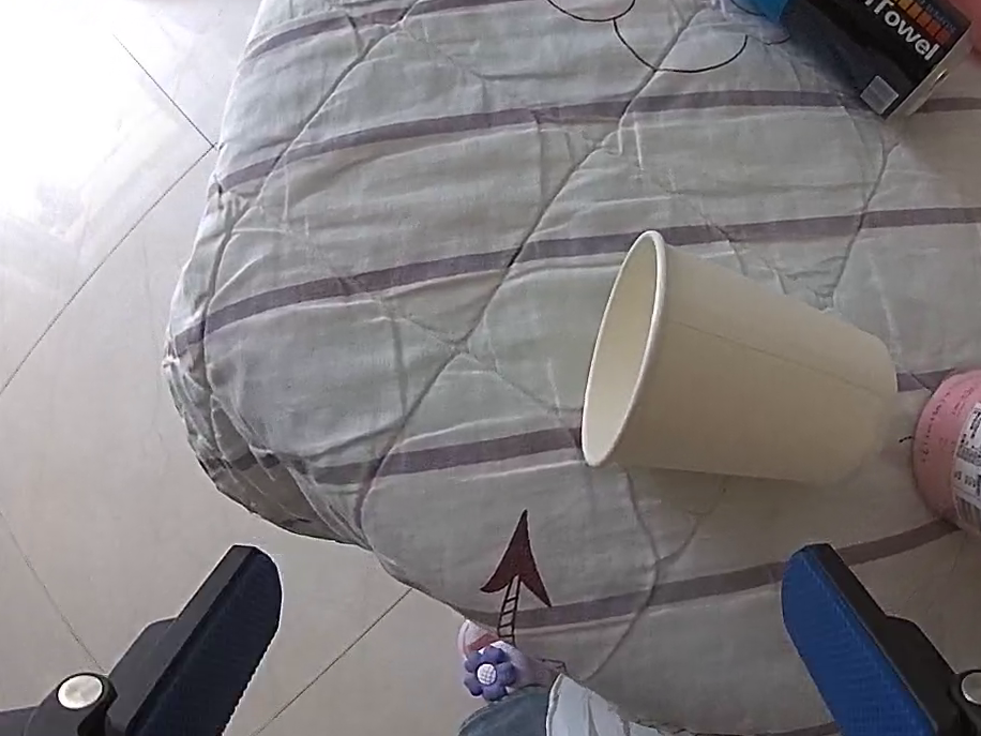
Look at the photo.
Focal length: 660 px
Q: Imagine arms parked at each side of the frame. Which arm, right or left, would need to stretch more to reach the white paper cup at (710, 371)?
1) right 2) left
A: 2) left
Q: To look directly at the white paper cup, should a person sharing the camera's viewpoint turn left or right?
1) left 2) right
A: 2) right
